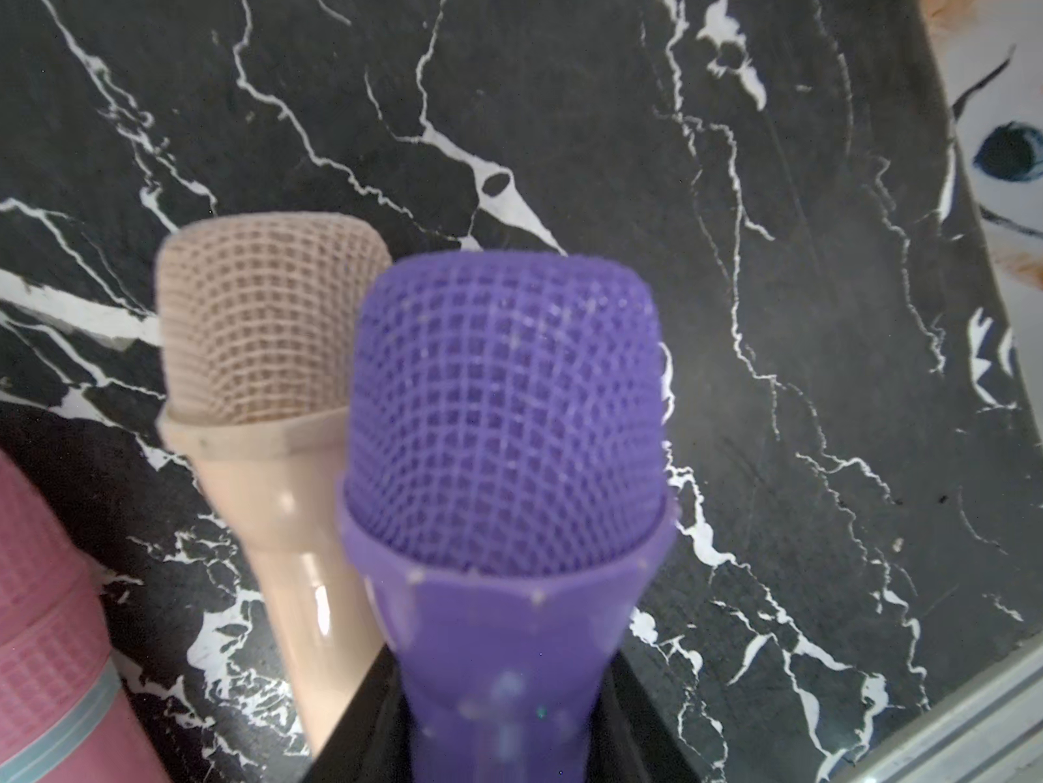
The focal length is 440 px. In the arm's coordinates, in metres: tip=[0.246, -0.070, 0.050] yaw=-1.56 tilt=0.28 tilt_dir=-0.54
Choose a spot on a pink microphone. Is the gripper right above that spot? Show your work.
Pink microphone: pixel (10, 697)
Where the gripper would land: (486, 545)
Error right in the image: about -0.101 m
Error up in the image: about -0.005 m
Image right, in the arm's axes = (cos(yaw), sin(yaw)) = (cos(-1.56), sin(-1.56)) = (0.011, -1.000)
Image up, in the arm's axes = (-sin(yaw), cos(yaw)) = (1.000, 0.011)
Move = error right * image right + error up * image up = -0.101 * (0.011, -1.000) + (-0.005) * (1.000, 0.011) = (-0.006, 0.101) m
Target = tip + move = (0.246, -0.070) + (-0.006, 0.101) = (0.240, 0.031) m
Length of the move = sqrt((-0.006)^2 + 0.101^2) = 0.101 m
Lined up (within 0.02 m)? 0.101 >= 0.02, so no
